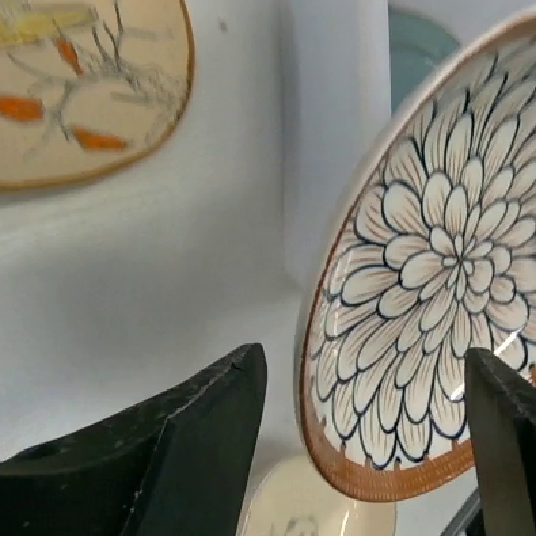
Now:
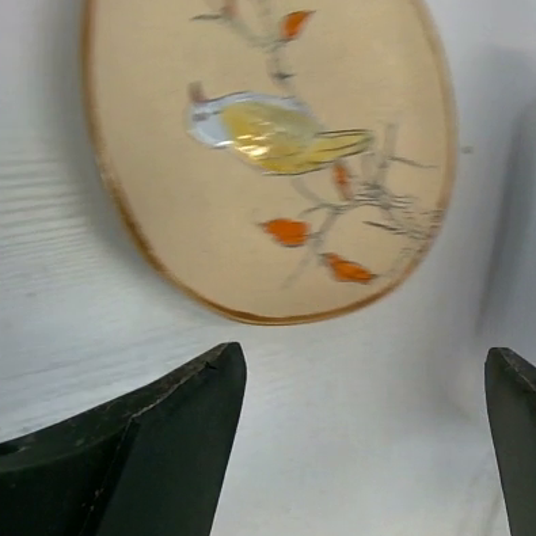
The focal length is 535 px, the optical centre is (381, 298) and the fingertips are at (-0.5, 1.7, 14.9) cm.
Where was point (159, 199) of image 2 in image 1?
out of view
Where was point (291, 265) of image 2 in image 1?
[29, 139]
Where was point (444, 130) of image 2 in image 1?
out of view
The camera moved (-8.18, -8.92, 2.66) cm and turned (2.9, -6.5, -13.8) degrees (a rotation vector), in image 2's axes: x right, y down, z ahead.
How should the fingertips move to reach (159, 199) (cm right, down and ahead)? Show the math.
Same point in image 1: out of view, so can't triangulate
Depth by eye ~ 21.8 cm
Right of the camera = (x - centre x) * depth / focal length = (159 - 381) * 21.8 / 535 = -9.0 cm
Down from the camera = (y - centre y) * depth / focal length = (199 - 298) * 21.8 / 535 = -4.0 cm
From the fingertips = (right, down, depth) - fingertips = (-9.0, -4.0, 21.8) - (-0.5, 1.7, 14.9) = (-8.5, -5.7, 6.9) cm
Would closing now pinch that exact spot? no
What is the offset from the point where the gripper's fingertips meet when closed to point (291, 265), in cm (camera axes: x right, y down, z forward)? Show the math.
Same point in image 1: (29, 139)
Lens distortion: small
Corrected for the turn = (29, 139) rotated by (-2.9, 6.5, 13.8) degrees = (155, 110)
Shift in y = 110 - 265 = -155 px
Pixels from centre = 110 - 298 = -188 px
Depth = (focal length * move down - pixels from centre * move ahead) / shift = (535 * (-8.92) - (-188) * 2.66) / (-155) = (-4772.2 - (-500.08)) / (-155) = -4272.12 / (-155) = 27.6 cm
Right of the camera = (x - centre x) * depth / focal length = (291 - 381) * 27.6 / 535 = -4.6 cm
Down from the camera = (y - centre y) * depth / focal length = (265 - 298) * 27.6 / 535 = -1.7 cm
From the fingertips = (right, down, depth) - fingertips = (-4.6, -1.7, 27.6) - (-0.5, 1.7, 14.9) = (-4.1, -3.4, 12.7) cm
Would closing now pinch that exact spot? no
